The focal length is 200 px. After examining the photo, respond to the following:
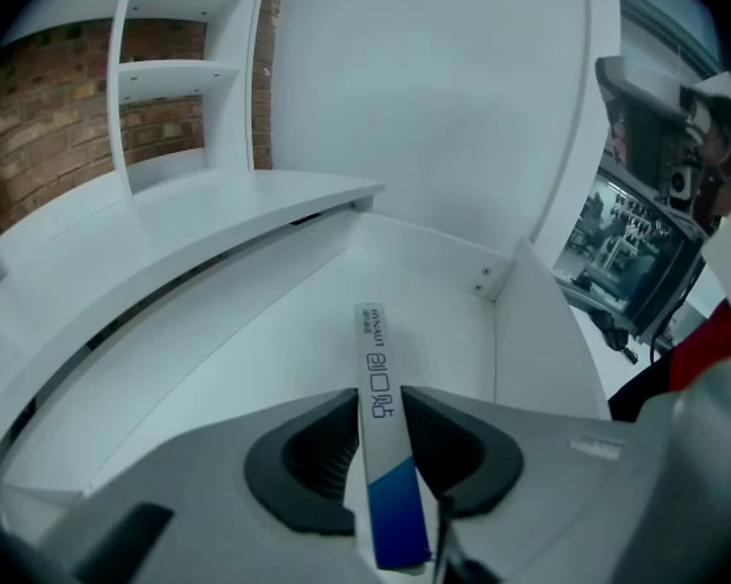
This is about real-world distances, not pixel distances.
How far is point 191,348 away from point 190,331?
1.9 cm

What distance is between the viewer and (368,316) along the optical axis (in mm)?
128

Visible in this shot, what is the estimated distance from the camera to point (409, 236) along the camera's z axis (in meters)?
0.320

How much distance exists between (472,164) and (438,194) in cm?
13.5

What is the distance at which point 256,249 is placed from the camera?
197mm

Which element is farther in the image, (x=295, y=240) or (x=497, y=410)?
(x=295, y=240)

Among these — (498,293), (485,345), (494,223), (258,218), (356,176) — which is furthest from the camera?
(356,176)

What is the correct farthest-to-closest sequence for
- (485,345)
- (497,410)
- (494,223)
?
(494,223) > (485,345) > (497,410)

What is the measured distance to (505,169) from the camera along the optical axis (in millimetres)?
429

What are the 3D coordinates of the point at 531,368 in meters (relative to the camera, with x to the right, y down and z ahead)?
(0.143, 0.066, 0.133)

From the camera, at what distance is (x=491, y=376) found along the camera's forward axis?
7.69 inches

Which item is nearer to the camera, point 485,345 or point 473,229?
point 485,345

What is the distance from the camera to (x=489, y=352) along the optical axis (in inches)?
8.75

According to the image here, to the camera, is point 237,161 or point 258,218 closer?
point 258,218

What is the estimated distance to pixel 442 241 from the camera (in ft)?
0.977

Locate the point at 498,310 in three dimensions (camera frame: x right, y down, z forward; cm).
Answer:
(20.5, 2.9, 27.0)

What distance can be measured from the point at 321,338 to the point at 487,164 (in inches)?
24.09

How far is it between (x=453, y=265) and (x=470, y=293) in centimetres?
6.0

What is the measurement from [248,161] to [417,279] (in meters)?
0.495

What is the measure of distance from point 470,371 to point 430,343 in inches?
2.26

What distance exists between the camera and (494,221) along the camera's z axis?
0.519 meters

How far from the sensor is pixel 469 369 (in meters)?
0.201

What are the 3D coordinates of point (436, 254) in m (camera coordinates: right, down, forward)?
(0.118, -0.062, 0.312)
